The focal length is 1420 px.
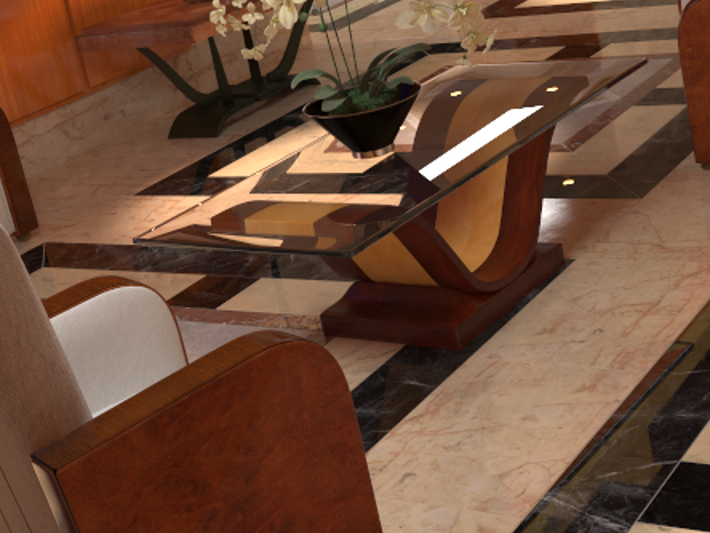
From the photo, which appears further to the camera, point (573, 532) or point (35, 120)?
point (35, 120)

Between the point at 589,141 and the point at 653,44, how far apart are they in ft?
4.75

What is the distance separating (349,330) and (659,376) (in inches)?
37.8

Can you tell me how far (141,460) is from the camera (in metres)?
2.38

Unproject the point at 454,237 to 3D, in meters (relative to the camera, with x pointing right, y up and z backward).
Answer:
(0.30, 0.09, -4.22)

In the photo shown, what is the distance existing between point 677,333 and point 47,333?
1.82 metres

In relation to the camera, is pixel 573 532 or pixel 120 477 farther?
pixel 573 532

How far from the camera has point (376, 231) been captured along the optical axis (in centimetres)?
330

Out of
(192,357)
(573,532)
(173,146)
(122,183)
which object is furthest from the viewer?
(173,146)

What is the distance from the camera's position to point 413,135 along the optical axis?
4.02m

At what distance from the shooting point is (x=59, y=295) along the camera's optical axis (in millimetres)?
3020

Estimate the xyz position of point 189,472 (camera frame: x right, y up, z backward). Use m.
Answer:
(-0.28, -0.34, -2.44)

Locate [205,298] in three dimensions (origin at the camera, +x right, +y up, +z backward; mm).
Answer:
(-478, -99, -4579)

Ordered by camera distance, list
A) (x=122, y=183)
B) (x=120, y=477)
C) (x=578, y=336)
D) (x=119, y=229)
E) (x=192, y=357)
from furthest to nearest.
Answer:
1. (x=122, y=183)
2. (x=119, y=229)
3. (x=192, y=357)
4. (x=578, y=336)
5. (x=120, y=477)

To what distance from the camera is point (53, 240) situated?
555 centimetres

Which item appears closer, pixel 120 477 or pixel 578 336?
pixel 120 477

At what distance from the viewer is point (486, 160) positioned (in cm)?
364

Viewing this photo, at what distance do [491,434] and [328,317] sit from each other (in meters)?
0.86

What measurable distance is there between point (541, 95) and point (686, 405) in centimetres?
123

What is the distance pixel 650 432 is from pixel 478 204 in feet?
3.94

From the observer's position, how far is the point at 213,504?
2477mm

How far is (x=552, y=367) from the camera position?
358cm

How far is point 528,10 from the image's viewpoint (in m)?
7.88
